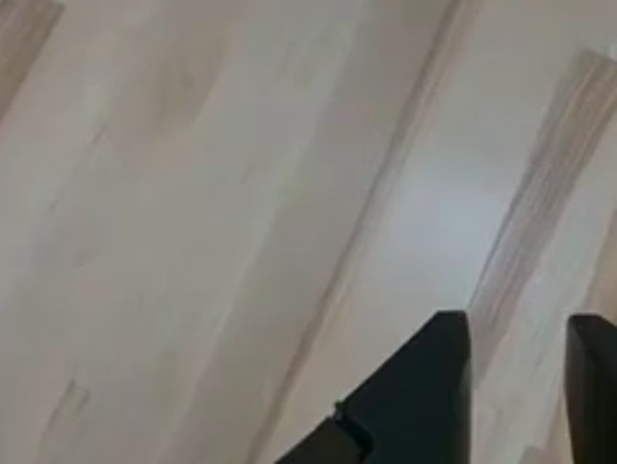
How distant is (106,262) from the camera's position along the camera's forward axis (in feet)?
1.095

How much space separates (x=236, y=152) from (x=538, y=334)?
0.471 ft

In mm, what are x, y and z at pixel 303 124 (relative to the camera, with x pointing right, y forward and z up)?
(-1, 342, 44)

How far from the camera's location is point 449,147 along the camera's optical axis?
1.125 feet

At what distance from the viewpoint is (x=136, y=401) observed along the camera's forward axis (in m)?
0.327

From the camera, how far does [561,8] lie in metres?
0.352

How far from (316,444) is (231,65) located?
288 millimetres

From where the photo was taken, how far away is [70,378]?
1.076 ft

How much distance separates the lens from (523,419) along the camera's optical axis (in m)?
0.330

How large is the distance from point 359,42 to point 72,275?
0.146 m

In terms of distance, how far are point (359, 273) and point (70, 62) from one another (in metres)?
0.141

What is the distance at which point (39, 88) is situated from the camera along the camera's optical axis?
0.341m

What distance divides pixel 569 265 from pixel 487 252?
3.6cm

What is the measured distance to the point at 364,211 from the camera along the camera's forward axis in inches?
13.33

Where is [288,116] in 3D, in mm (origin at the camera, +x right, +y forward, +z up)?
(-7, 343, 47)

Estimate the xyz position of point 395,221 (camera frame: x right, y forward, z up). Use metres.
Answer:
(0.036, 0.338, 0.004)

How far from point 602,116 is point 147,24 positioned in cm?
19.5

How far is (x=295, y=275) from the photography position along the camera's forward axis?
13.18 inches
